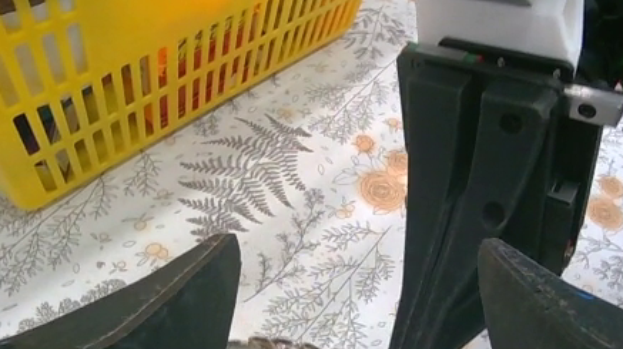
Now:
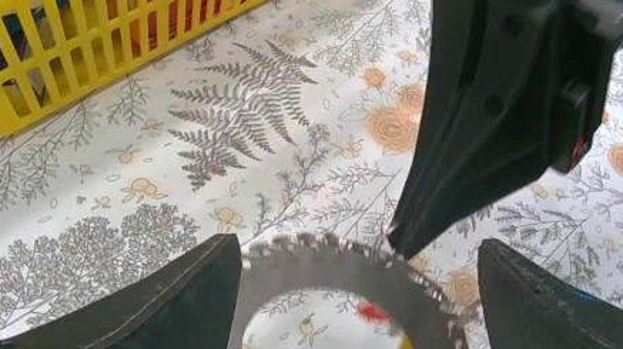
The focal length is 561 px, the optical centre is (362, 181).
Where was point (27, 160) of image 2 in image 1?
[53, 230]
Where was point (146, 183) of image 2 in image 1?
[158, 247]
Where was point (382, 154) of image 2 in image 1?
[373, 213]
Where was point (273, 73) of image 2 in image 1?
[272, 143]
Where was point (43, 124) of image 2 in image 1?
[67, 198]
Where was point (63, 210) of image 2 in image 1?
[84, 274]
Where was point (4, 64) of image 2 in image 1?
[37, 148]
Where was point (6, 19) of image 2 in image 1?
[40, 109]
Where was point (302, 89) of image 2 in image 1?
[299, 157]
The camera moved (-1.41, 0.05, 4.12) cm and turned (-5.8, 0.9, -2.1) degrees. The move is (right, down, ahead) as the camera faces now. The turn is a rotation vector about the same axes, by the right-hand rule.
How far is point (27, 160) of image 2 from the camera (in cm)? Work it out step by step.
Match in image 1: (53, 230)
Lens distortion: small
With the camera's turn undone = (53, 230) rotated by (5.8, -0.9, 2.1) degrees = (42, 162)
Parallax in x = 42 − 27 = 15 px
Pixels from centre = 42 − 362 = -320 px
Depth = (focal length × move right − pixels from centre × move ahead) ÷ parallax = (561 × (-1.41) − (-320) × 4.12) ÷ 15 = (-791.01 − (-1318.4)) ÷ 15 = 527.39 ÷ 15 = 35.2 cm
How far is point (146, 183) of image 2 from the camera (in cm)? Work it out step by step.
Match in image 1: (158, 247)
Lens distortion: small
With the camera's turn undone = (158, 247) rotated by (5.8, -0.9, 2.1) degrees = (148, 182)
Parallax in x = 148 − 146 = 2 px, too small to triangulate
Depth ≈ 37.3 cm
